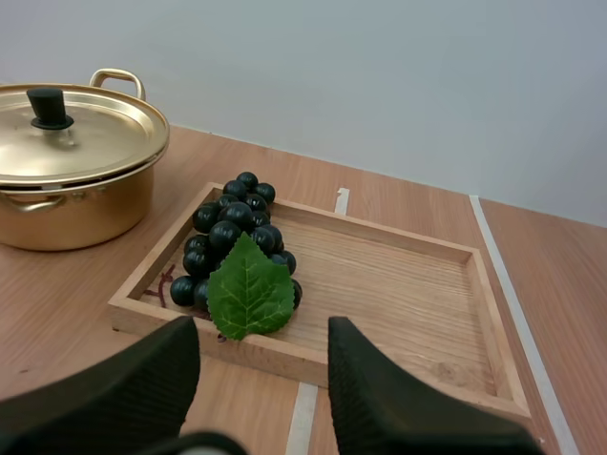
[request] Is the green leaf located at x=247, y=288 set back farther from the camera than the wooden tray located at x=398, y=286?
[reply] no
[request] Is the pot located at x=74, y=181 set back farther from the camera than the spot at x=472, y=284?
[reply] no
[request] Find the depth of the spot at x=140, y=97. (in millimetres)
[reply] 357 millimetres
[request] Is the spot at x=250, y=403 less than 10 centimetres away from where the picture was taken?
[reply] no
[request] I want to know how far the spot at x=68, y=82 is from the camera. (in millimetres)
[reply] 487 millimetres
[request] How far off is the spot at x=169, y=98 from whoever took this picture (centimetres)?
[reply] 47.4 centimetres
